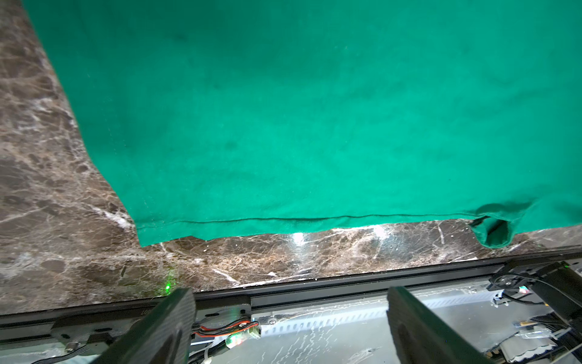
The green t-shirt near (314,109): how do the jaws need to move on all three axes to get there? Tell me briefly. Should be 1.7 centimetres right, 6.7 centimetres up and 7.9 centimetres forward.
